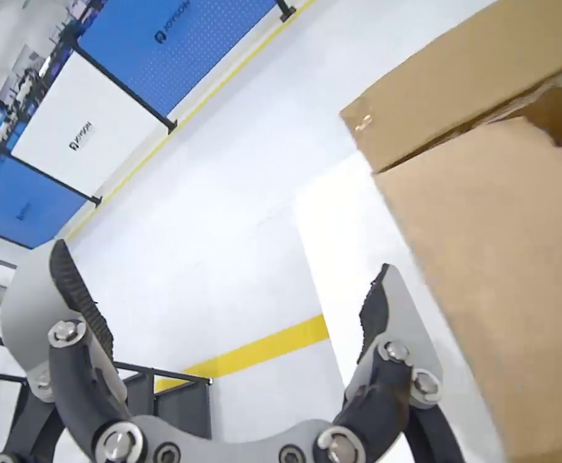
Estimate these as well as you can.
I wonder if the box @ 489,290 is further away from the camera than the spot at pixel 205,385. No.
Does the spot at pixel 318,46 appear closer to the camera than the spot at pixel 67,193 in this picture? Yes.
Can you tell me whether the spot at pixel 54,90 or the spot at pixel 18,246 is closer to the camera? The spot at pixel 54,90 is closer to the camera.
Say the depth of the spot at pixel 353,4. The spot at pixel 353,4 sits about 2.06 m away.
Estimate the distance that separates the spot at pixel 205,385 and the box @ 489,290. Straight line: 1.34 m.
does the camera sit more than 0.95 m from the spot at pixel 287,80 Yes.
